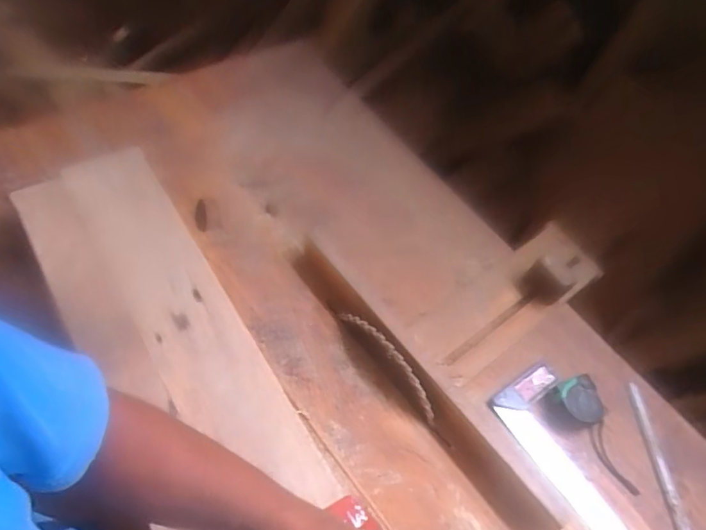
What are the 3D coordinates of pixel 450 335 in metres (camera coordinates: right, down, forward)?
(0.151, 0.110, 0.795)

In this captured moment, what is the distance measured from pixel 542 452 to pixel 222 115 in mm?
862

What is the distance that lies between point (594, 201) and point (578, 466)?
3.747ft

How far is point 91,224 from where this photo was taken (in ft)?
2.466

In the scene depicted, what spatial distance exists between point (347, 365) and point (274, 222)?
291mm

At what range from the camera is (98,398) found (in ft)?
1.286

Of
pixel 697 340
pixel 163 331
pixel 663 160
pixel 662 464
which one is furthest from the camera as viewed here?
pixel 663 160

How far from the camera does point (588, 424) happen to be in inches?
29.17

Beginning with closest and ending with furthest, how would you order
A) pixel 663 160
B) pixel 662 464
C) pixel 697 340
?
pixel 662 464 → pixel 697 340 → pixel 663 160

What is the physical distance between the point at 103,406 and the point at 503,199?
1581mm

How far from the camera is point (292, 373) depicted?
0.747 meters

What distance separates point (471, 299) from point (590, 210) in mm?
1011

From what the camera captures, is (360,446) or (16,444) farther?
(360,446)

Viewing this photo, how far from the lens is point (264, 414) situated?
0.614 m

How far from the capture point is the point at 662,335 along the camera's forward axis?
1.405 meters

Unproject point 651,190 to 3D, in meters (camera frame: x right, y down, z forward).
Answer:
(0.924, -0.229, 1.591)

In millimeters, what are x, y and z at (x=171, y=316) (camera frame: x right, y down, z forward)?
(-241, 68, 682)

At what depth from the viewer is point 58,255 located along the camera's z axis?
28.16 inches

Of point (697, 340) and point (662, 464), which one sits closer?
point (662, 464)

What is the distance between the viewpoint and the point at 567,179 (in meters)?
1.691

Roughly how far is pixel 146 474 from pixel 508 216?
1569mm

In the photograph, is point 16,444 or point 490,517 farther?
point 490,517

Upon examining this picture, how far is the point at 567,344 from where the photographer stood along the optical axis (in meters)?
0.828
